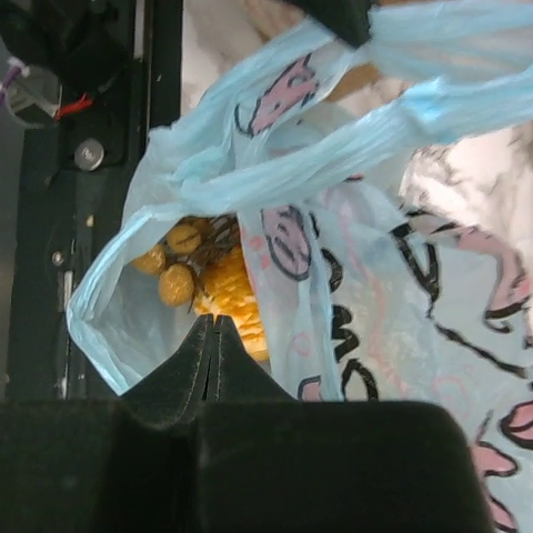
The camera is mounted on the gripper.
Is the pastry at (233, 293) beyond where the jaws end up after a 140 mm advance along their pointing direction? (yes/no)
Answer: No
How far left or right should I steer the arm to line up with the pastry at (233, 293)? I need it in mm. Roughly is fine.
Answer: Just about 7 mm to the right.
